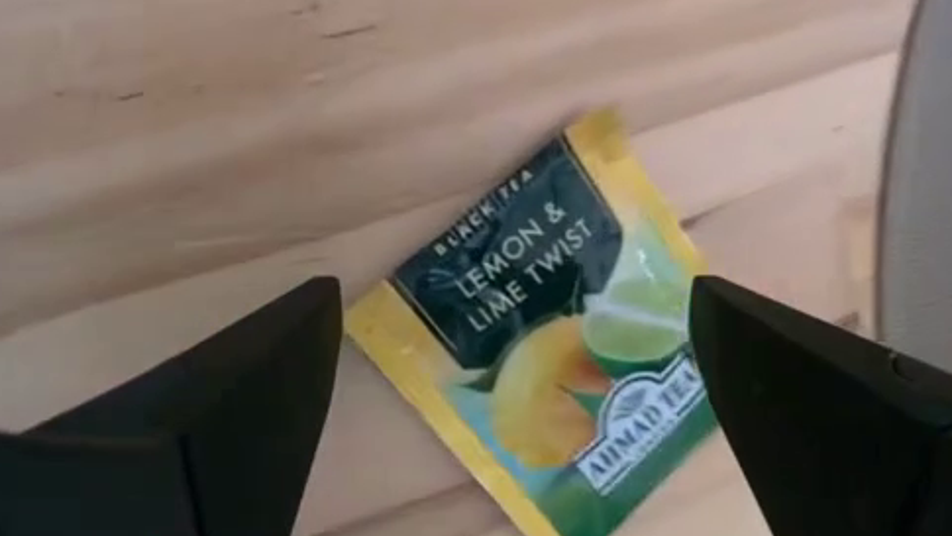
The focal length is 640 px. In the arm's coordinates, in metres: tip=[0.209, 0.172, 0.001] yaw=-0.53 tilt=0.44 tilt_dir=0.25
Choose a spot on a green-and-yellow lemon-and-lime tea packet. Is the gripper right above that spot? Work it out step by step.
Green-and-yellow lemon-and-lime tea packet: at (521, 328)
Going straight down, the gripper lands at: (495, 295)
Error right in the image ≈ 0.005 m
Error up in the image ≈ -0.007 m
Image right, in the arm's axes = (cos(yaw), sin(yaw)) = (cos(-0.53), sin(-0.53)) = (0.863, -0.506)
Image up, in the arm's axes = (-sin(yaw), cos(yaw)) = (0.506, 0.863)
Move = error right * image right + error up * image up = 0.005 * (0.863, -0.506) + (-0.007) * (0.506, 0.863) = (0.001, -0.009) m
New position = tip + move = (0.209, 0.172) + (0.001, -0.009) = (0.210, 0.163) m
Distance to move = sqrt(0.001^2 + (-0.009)^2) = 0.009 m
Lined up (within 0.02 m)? 0.009 < 0.02, so yes
